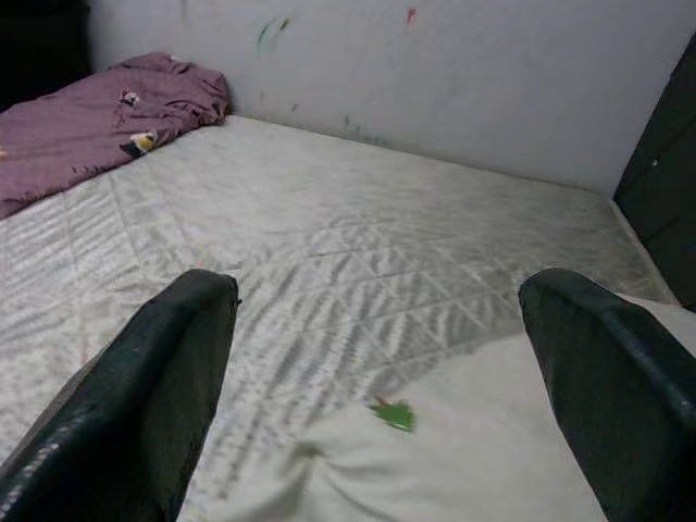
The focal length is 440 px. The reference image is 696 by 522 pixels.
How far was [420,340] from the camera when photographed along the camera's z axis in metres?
0.66

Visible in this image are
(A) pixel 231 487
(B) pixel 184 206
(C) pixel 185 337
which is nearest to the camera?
(C) pixel 185 337

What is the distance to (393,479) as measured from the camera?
342mm

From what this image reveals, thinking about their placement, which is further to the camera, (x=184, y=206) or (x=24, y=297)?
(x=184, y=206)

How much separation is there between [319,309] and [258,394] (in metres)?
0.18

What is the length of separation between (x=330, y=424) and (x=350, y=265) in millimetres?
432

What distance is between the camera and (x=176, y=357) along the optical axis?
0.223 ft

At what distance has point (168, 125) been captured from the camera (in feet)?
4.01

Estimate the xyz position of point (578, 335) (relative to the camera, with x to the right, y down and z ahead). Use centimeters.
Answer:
(4.2, 1.4, 8.1)

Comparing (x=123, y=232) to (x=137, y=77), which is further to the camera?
(x=137, y=77)

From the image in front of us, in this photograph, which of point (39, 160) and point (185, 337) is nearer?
point (185, 337)

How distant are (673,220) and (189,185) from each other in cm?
104.0

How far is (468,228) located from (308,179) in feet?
1.32

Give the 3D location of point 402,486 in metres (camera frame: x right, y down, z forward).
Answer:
(0.041, 0.175, 0.336)

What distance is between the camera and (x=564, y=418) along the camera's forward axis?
87mm

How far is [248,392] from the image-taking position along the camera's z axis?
54.5 cm

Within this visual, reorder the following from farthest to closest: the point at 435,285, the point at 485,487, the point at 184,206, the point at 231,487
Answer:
the point at 184,206 > the point at 435,285 > the point at 231,487 > the point at 485,487

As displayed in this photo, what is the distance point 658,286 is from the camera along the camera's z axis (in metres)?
0.88

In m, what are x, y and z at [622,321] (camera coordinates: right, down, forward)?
(0.045, 0.011, 0.072)

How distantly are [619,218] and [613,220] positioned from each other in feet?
0.09

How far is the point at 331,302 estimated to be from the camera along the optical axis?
712mm

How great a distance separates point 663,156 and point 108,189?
1.25 metres

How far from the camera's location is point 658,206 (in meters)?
0.99
